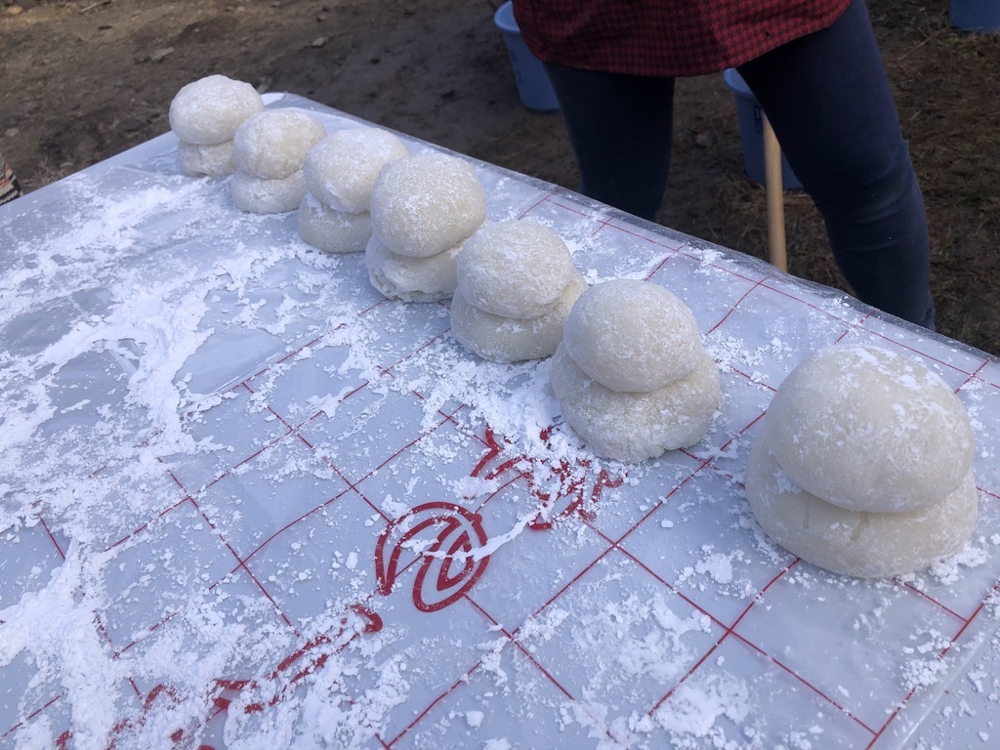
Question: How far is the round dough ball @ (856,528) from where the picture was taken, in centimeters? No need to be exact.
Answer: about 65 cm

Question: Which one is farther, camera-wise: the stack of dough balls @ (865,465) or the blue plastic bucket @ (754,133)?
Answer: the blue plastic bucket

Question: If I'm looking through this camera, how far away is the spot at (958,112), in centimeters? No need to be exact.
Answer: about 148 cm

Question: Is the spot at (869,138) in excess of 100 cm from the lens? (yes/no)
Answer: no

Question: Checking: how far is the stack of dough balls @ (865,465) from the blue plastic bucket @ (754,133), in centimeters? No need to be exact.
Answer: about 86 cm

